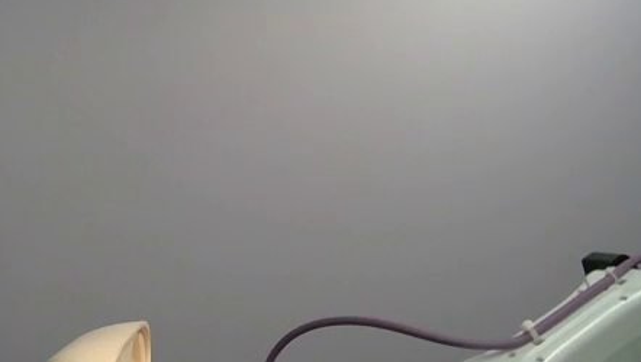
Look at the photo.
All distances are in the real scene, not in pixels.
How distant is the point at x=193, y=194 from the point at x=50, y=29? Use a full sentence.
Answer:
distance from the point at x=50, y=29 to the point at x=193, y=194 is roughly 325 mm
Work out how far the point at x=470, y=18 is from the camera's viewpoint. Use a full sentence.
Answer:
The camera is separated from the point at x=470, y=18 by 781 mm.
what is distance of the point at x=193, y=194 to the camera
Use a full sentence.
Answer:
In camera coordinates, the point at x=193, y=194 has a depth of 822 mm.
